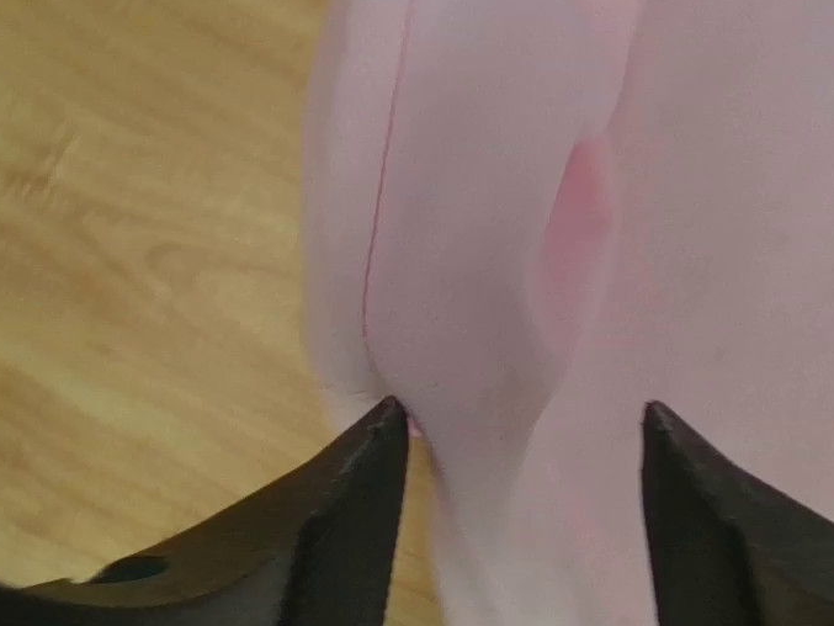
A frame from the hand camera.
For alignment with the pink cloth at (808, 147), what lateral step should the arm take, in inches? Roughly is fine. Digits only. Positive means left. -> -3
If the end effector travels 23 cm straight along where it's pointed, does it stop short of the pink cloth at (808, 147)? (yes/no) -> no
